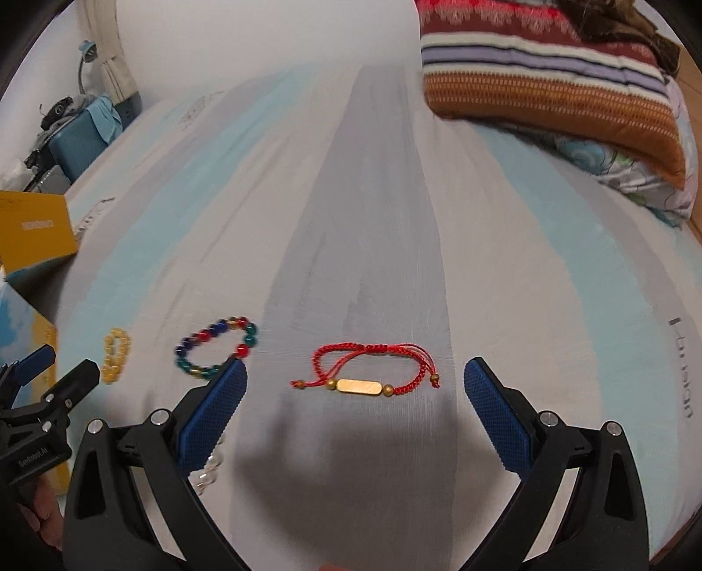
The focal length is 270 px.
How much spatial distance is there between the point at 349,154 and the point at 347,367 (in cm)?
32.3

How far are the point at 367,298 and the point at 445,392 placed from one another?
96 millimetres

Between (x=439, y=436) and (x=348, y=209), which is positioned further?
(x=348, y=209)

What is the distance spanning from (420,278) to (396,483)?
163mm

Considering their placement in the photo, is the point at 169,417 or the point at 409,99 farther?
the point at 409,99

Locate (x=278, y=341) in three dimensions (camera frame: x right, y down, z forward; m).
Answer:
(-0.060, 0.042, 0.195)

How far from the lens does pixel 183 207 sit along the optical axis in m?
0.32

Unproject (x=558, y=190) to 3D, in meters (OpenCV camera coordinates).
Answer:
(0.329, -0.158, 0.335)

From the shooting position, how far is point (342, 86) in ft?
1.97

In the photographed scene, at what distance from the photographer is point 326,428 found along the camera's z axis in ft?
0.52

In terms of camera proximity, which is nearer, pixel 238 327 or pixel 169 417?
pixel 169 417

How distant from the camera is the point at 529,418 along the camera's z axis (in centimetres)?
6.6

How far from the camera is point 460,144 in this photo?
414mm

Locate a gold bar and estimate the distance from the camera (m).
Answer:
[359,386], 0.168 m

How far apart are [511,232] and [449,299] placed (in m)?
0.13

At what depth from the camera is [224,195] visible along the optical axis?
32.7 centimetres

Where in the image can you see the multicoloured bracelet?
(217, 347)

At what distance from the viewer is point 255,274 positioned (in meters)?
0.24

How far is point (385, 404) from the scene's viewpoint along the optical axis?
0.546 ft
